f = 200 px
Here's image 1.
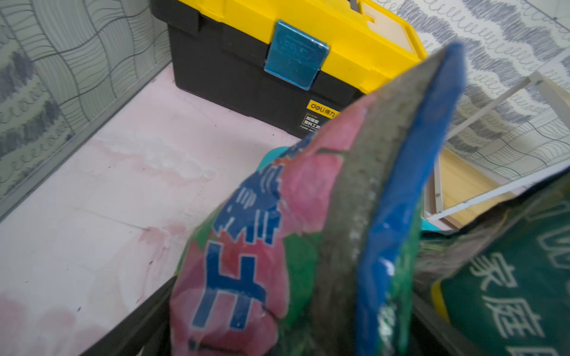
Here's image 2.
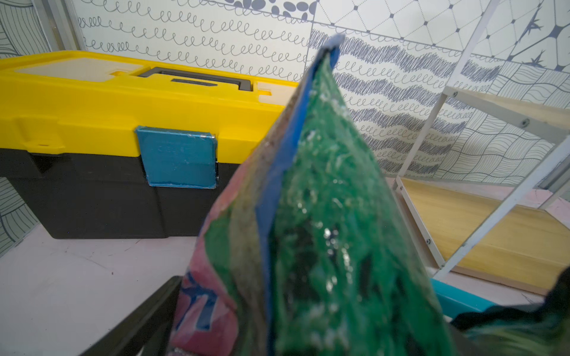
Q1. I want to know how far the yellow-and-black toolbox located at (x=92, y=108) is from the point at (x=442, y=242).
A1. The actual distance between the yellow-and-black toolbox located at (x=92, y=108) and the point at (x=442, y=242) is close to 17.0in.

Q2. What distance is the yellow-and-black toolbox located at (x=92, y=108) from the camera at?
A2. The range from the camera to the yellow-and-black toolbox located at (x=92, y=108) is 6.4in.

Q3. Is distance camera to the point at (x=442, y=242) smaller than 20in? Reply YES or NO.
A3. YES

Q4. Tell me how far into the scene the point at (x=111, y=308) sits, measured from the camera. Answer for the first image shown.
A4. The image puts the point at (x=111, y=308) at a depth of 7.0in.

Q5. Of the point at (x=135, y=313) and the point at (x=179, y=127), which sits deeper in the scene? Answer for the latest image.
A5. Comparing the point at (x=135, y=313) with the point at (x=179, y=127), the object at greater depth is the point at (x=179, y=127).

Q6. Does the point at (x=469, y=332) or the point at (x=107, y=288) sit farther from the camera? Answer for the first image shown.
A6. Between the point at (x=469, y=332) and the point at (x=107, y=288), the object deeper in the scene is the point at (x=107, y=288).

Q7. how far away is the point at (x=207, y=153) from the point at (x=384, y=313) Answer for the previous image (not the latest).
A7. distance from the point at (x=384, y=313) to the point at (x=207, y=153) is roughly 11.0in

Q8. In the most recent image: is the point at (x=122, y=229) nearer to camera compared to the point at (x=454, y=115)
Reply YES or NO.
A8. YES

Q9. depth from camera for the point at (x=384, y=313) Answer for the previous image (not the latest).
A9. The range from the camera to the point at (x=384, y=313) is 1.9in.

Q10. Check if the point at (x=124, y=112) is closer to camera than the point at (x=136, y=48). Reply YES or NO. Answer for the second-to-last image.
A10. YES

